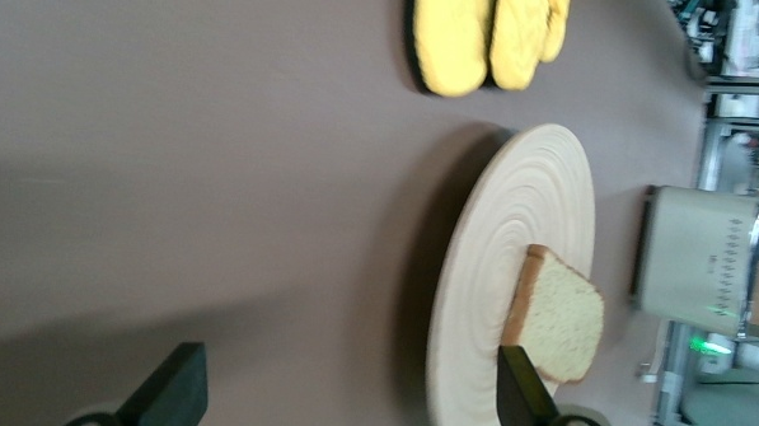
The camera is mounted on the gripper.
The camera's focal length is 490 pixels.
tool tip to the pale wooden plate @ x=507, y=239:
25.7 centimetres
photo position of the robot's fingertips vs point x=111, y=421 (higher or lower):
higher
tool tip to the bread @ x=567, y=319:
36.8 centimetres
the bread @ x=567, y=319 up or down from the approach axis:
down
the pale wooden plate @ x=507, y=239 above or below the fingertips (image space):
above
